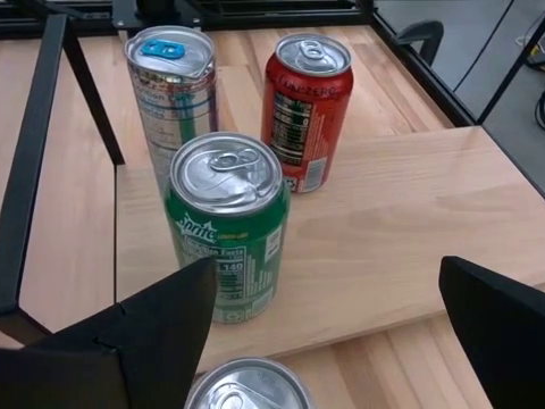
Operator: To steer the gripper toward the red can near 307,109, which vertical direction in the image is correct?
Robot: Up.
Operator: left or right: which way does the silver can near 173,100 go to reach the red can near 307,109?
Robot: Right.
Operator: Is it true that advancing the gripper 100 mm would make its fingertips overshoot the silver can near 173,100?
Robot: No.
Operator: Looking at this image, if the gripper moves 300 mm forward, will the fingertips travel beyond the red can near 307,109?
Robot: Yes.
